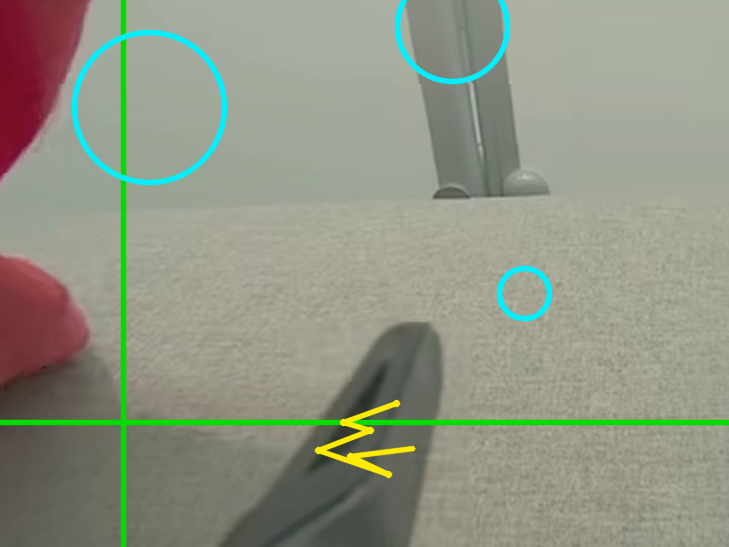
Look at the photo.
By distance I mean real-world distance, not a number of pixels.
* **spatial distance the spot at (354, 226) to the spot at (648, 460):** 20.9 cm
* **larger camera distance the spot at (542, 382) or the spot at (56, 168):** the spot at (56, 168)
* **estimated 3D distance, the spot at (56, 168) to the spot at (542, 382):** 60.5 cm
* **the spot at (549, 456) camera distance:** 27.2 cm
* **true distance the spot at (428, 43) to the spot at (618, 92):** 14.5 cm
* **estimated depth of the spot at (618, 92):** 66.3 cm
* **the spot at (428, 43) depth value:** 68.2 cm
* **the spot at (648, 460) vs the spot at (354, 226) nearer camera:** the spot at (648, 460)
